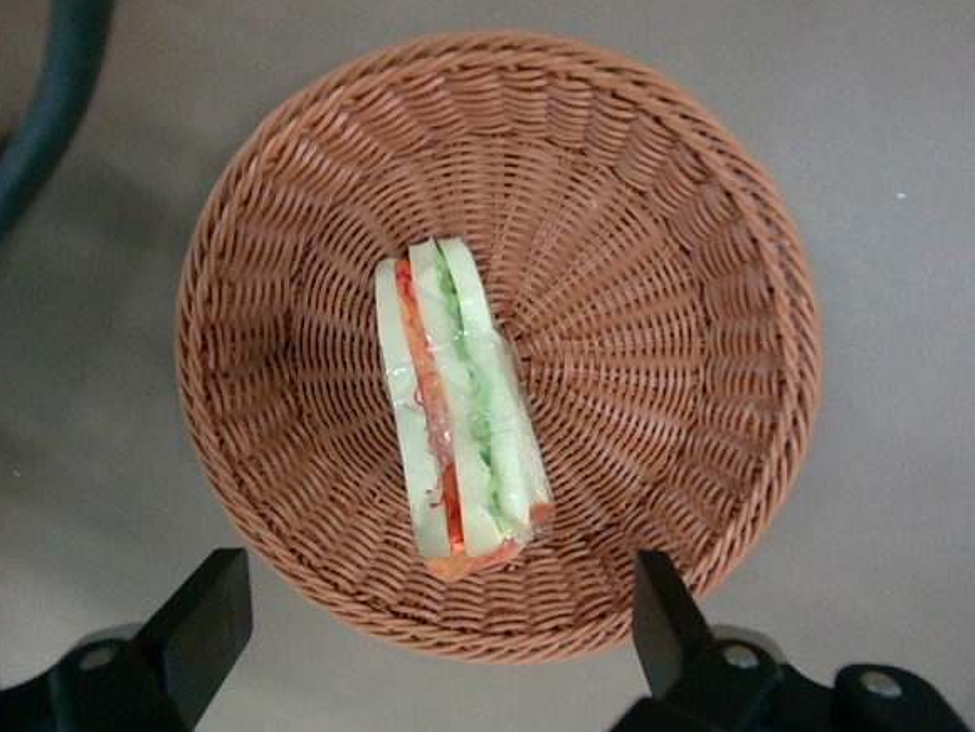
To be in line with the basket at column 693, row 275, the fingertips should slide 10.9 centimeters to the right.
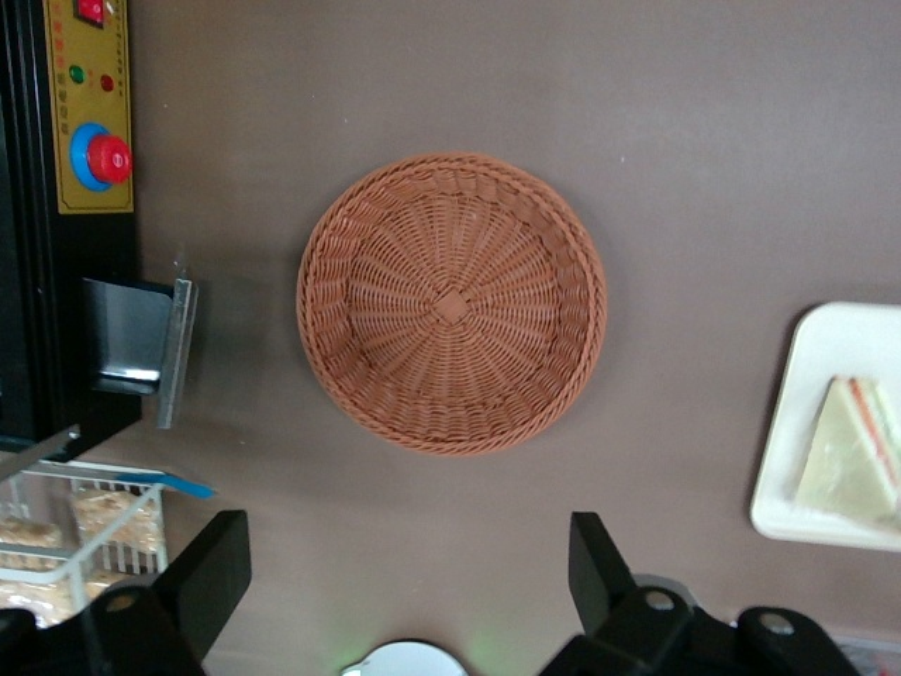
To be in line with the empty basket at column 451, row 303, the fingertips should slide 1.1 centimeters to the right.
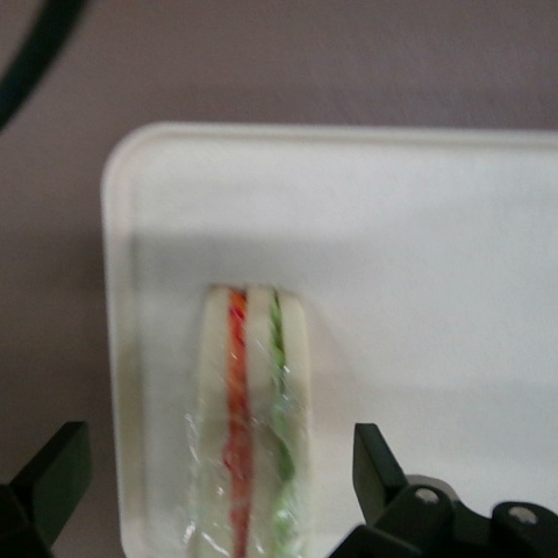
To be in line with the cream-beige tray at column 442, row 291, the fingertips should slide 10.3 centimeters to the right.
